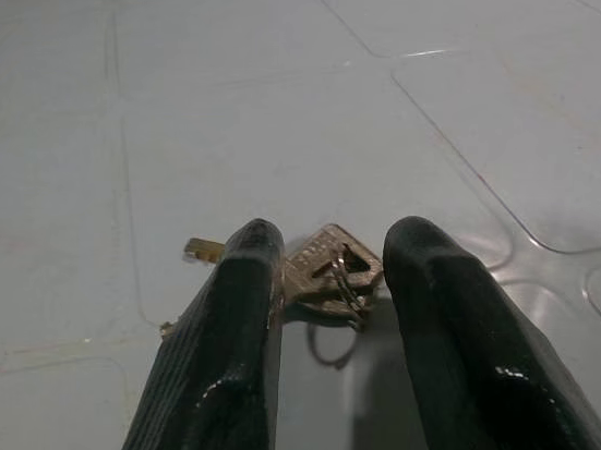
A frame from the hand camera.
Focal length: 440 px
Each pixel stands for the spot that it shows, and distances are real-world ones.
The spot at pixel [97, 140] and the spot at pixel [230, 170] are 6 centimetres apart.
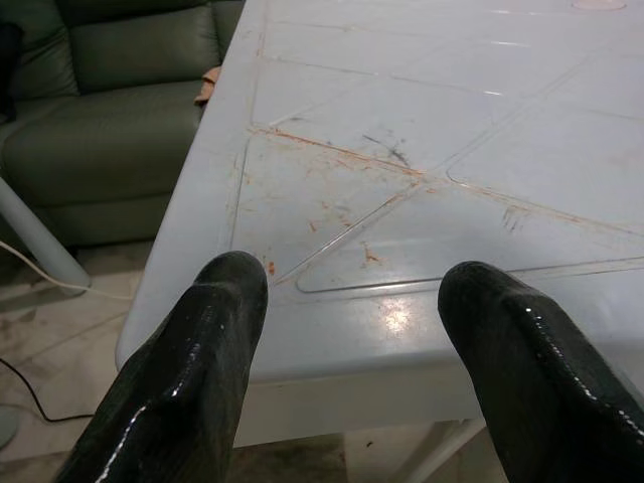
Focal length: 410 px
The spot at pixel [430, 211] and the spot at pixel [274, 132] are 12 centimetres apart.
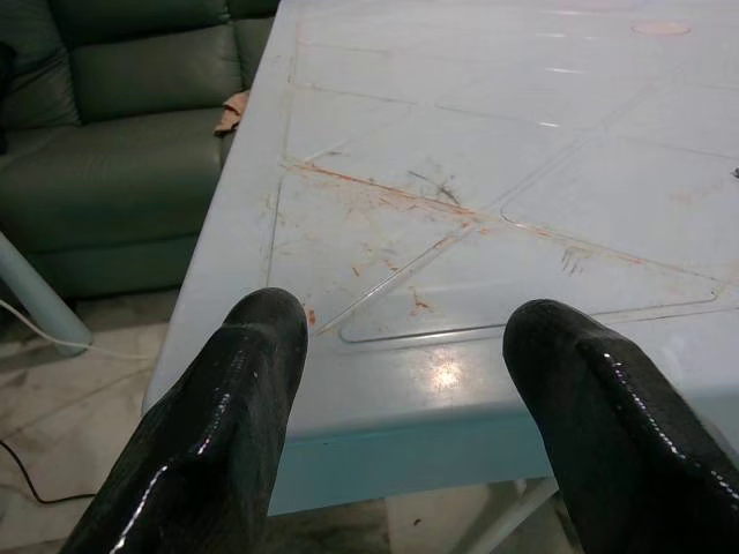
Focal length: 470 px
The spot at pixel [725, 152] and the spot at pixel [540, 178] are 11 centimetres apart.
